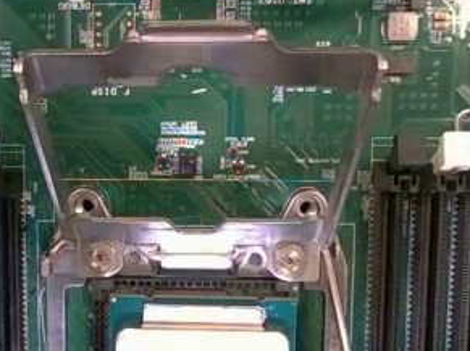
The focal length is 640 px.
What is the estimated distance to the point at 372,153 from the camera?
0.540 feet

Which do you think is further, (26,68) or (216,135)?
(216,135)

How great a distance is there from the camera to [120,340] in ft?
0.47

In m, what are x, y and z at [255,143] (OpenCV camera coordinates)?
(0.005, -0.008, 0.163)

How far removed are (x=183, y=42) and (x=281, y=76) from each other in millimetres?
19

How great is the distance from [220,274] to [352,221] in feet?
0.12

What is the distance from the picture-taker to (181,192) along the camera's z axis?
0.532ft

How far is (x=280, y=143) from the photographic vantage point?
0.16 m

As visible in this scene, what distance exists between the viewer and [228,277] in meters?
0.16

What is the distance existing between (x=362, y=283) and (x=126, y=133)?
0.07m

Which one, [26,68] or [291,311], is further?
[291,311]

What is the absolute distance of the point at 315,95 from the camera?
0.536ft

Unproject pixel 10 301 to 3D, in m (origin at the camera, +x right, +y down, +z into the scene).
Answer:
(-0.058, 0.033, 0.158)

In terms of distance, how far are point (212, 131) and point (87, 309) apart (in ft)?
0.18

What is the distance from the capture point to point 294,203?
163 mm

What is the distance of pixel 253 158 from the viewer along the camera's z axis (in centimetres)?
16.3

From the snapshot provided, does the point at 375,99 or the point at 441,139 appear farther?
the point at 441,139
